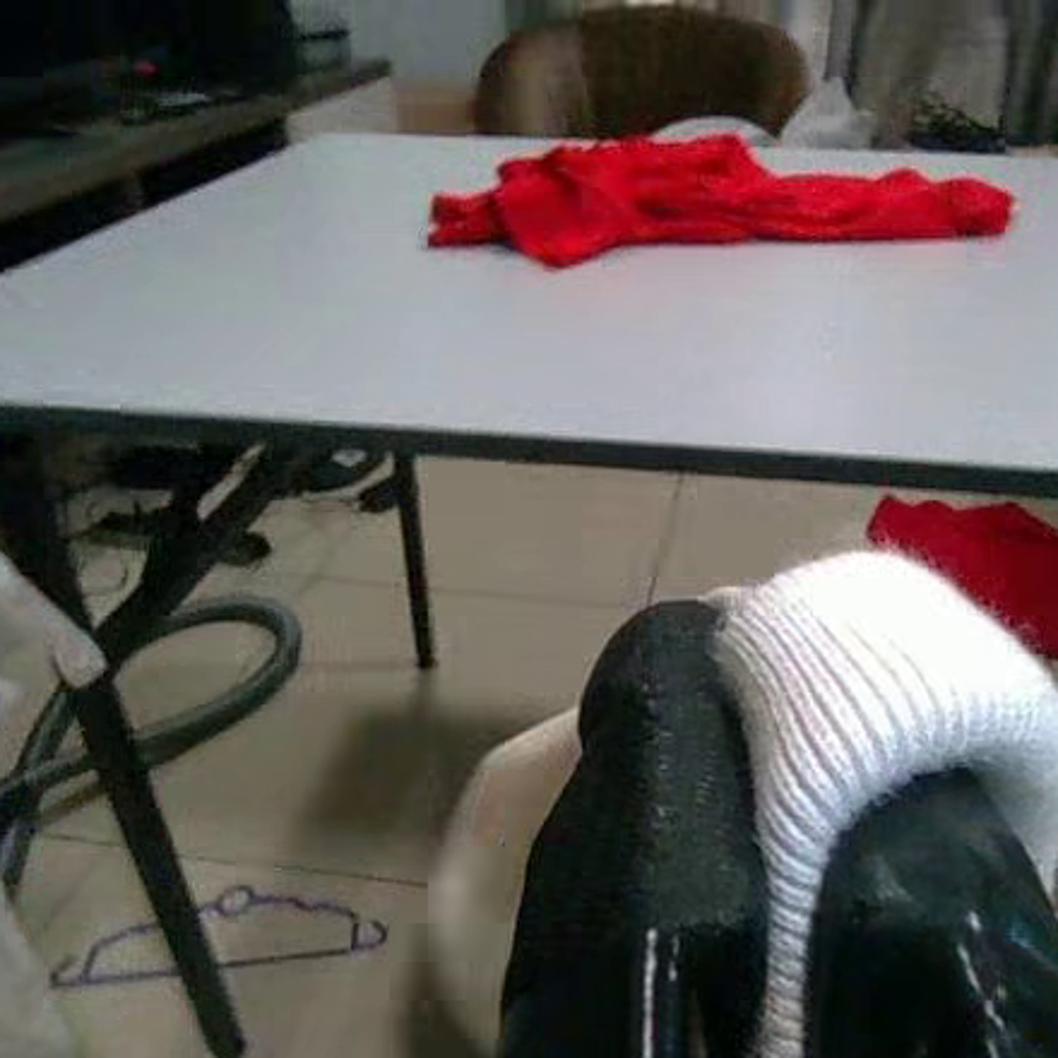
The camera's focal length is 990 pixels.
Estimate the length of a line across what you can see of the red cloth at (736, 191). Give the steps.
Actual size: about 39.4 cm
Edge pixels: (431, 214), (925, 178)
Size in the image = sqrt((925 - 431)^2 + (214 - 178)^2) = 495 px
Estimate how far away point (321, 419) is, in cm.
47.8
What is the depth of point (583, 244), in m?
0.682
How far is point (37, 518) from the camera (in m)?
0.586
